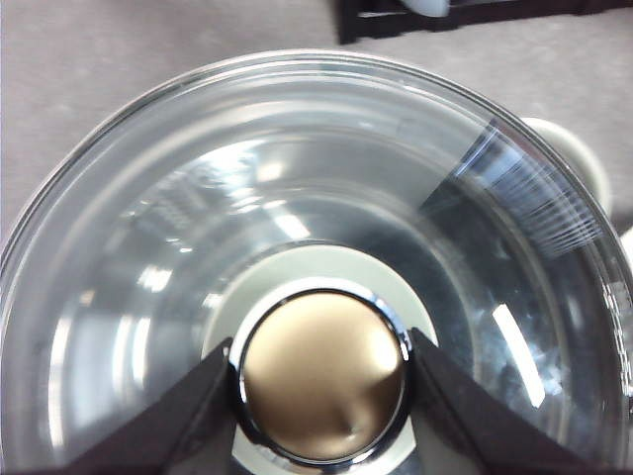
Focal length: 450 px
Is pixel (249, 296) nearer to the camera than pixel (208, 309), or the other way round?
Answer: pixel (249, 296)
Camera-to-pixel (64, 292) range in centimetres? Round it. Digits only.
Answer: 18
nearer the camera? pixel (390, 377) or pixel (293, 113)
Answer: pixel (390, 377)
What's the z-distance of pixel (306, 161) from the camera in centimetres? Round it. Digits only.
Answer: 20
